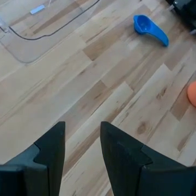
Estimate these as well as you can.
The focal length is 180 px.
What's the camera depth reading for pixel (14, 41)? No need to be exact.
36cm
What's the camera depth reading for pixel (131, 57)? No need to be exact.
49cm
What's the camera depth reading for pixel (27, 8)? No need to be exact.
40cm
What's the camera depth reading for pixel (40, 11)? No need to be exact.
41cm
